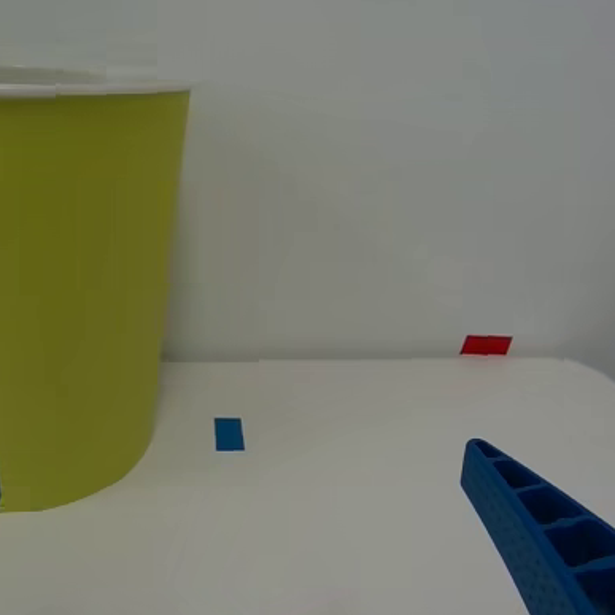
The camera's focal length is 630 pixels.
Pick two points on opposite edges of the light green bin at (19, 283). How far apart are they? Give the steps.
Physical span ≈ 28.4 cm
Edge pixels: (14, 511), (21, 69)
Span in the image = √((21 - 14)² + (511 - 69)²) = 442 px
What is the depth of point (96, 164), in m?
0.28
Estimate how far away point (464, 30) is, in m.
0.44
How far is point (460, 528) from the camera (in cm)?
34.8
